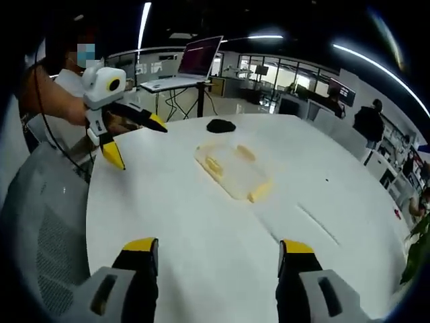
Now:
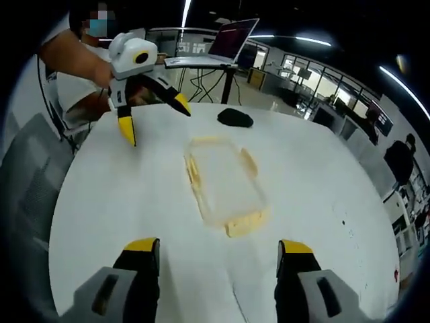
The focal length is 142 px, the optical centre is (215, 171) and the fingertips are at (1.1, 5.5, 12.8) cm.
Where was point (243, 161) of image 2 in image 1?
[240, 154]
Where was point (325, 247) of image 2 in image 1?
[325, 209]
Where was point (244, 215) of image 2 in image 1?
[257, 188]
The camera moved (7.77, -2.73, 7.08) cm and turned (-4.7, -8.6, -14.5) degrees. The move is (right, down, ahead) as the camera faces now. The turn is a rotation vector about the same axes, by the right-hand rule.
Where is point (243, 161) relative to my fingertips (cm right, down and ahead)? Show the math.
Match in image 1: (240, 154)
Lens distortion: small
Without the rotation = (240, 154) rotated by (4.7, 8.6, 14.5) degrees = (268, 151)
Disparity in x = 268 - 243 = 25 px
Pixels from centre = 268 - 215 = 53 px
Depth = (focal length * move right - pixels from centre * move ahead) / disparity = (142 * 7.77 - 53 * 7.08) / 25 = (1103.34 - 375.24) / 25 = 728.1 / 25 = 29.1 cm
Right of the camera = (x - centre x) * depth / focal length = (243 - 215) * 29.1 / 142 = 5.7 cm
Down from the camera = (y - centre y) * depth / focal length = (161 - 171) * 29.1 / 142 = -2.0 cm
From the fingertips = (right, down, depth) - fingertips = (5.7, -2.0, 29.1) - (1.1, 5.5, 12.8) = (4.6, -7.5, 16.3) cm
Would the fingertips close on that exact spot? no
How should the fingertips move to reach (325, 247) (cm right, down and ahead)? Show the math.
Match in image 1: (325, 209)
Lens distortion: too large to triangulate
Depth by eye ≈ 17.1 cm
Right of the camera ≈ 19.8 cm
Down from the camera ≈ 13.7 cm
From the fingertips = (right, down, depth) - fingertips = (19.8, 13.7, 17.1) - (1.1, 5.5, 12.8) = (18.7, 8.2, 4.3) cm
Would the fingertips close on that exact spot? no
